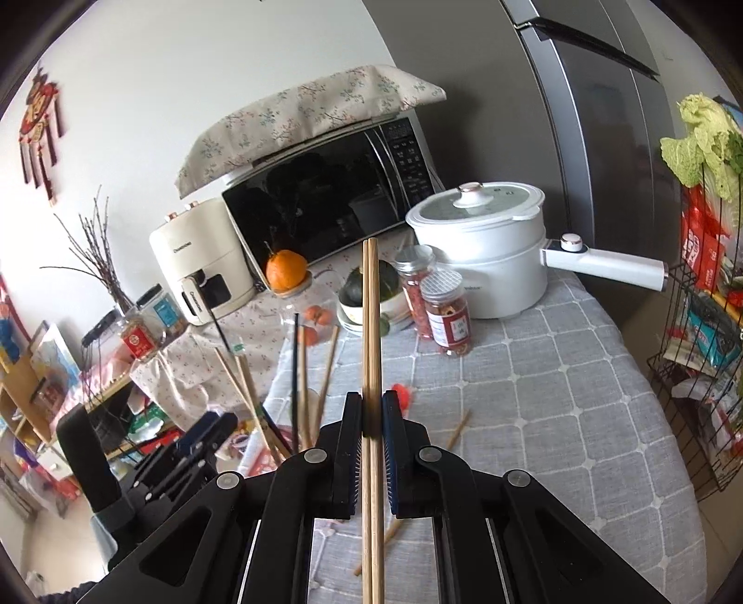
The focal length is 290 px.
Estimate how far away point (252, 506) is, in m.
0.064
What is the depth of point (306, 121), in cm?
44.7
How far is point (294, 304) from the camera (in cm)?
53.0
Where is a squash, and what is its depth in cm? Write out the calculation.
Pixel: (284, 267)
Opposite edges: (280, 293), (290, 250)
Apparent span = sqrt((290 - 280)^2 + (293 - 250)^2) = 44 px
Real span ≈ 8.0 cm
Distance = focal length * real span / apparent span = 290 * 8.0 / 44 = 52.7 cm
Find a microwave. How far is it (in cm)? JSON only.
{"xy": [347, 185], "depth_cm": 55.5}
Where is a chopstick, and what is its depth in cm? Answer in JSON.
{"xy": [393, 531], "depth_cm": 23.7}
